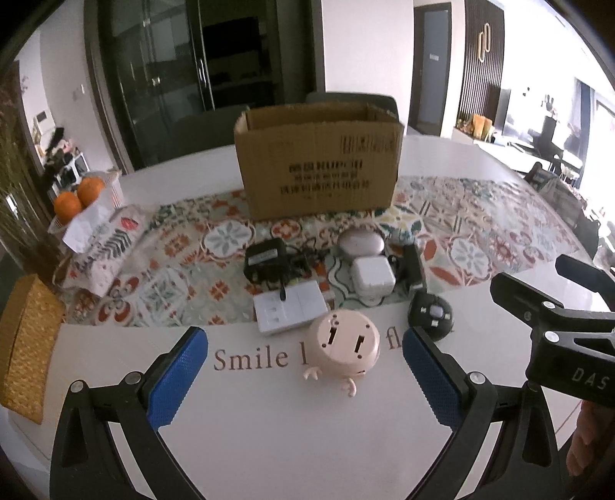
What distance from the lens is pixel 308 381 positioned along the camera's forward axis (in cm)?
21.1

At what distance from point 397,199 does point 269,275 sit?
28.0 cm

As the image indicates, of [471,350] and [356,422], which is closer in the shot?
[356,422]

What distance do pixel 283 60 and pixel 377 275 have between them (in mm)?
1644

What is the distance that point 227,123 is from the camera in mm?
640

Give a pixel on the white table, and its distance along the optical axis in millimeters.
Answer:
(269,442), 171 millimeters

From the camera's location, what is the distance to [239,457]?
6.26 inches

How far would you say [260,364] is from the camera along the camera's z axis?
0.736 feet

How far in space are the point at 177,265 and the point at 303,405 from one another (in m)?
0.264

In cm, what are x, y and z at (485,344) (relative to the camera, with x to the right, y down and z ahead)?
(21.9, 10.0, 21.2)

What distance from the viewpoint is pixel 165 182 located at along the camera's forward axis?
1.710ft

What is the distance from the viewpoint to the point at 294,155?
27.9 cm

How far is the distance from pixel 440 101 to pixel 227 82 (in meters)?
2.899

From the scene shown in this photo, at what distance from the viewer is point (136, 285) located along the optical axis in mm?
299

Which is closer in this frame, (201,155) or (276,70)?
(201,155)

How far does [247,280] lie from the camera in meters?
0.298

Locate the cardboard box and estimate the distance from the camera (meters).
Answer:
[319,162], 0.291 meters

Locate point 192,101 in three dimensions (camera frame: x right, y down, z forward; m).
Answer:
(-0.753, -1.077, 1.189)

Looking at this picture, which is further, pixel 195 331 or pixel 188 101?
pixel 188 101
